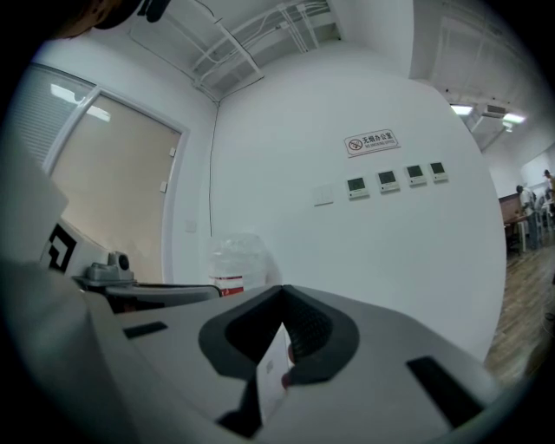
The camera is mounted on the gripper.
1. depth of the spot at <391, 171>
431 mm
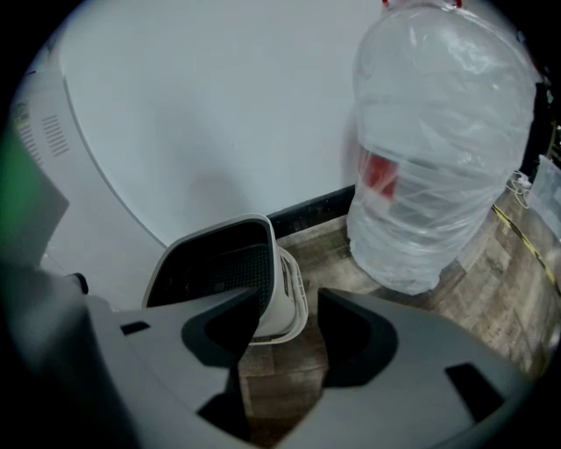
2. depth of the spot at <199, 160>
246 mm
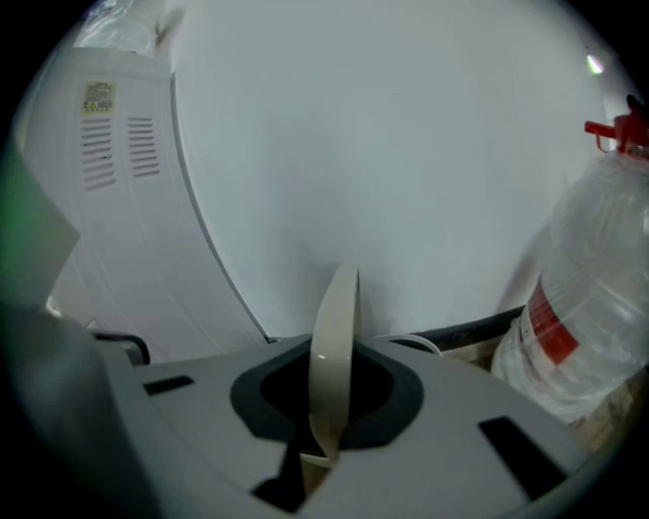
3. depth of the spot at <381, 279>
257 mm
